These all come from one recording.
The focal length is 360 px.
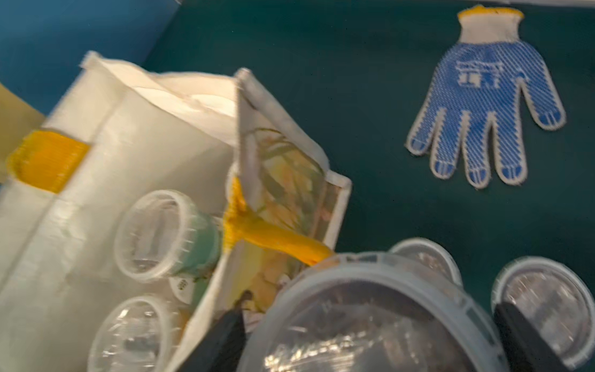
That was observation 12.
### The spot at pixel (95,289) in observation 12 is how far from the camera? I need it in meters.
0.335

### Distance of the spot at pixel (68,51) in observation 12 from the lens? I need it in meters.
0.666

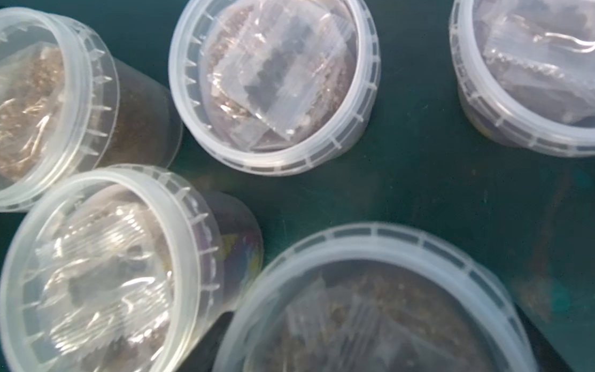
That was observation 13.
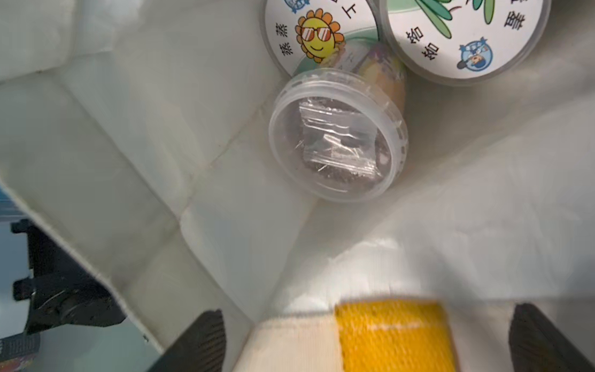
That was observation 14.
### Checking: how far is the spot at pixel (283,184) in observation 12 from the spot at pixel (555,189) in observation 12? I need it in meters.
0.260

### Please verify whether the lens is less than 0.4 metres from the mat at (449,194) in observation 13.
yes

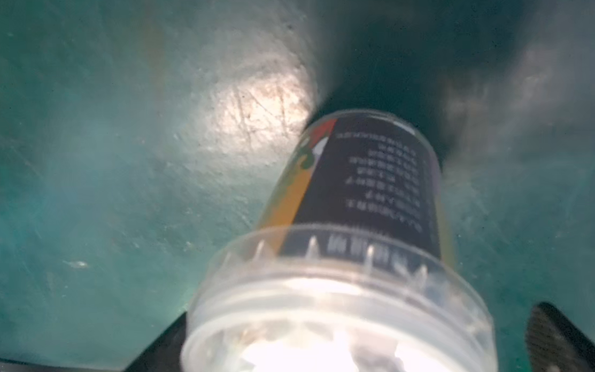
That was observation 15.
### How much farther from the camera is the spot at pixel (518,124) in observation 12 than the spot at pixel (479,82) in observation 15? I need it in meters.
0.246

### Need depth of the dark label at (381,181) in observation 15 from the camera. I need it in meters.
0.081

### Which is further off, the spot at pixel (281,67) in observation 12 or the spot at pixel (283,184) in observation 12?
spot at pixel (281,67) in observation 12

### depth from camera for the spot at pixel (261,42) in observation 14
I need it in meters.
0.203

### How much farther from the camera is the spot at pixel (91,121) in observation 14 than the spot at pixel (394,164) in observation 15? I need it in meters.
0.050

